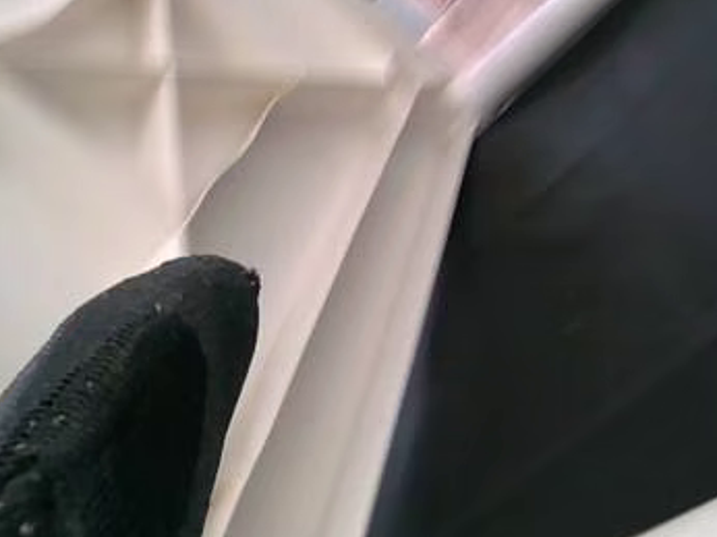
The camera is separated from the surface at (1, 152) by 26.7 cm.
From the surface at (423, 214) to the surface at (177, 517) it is 44.1 cm.
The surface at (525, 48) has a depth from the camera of 67.6 cm.
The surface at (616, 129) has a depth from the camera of 52.8 cm.
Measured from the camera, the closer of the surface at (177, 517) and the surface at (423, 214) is the surface at (177, 517).
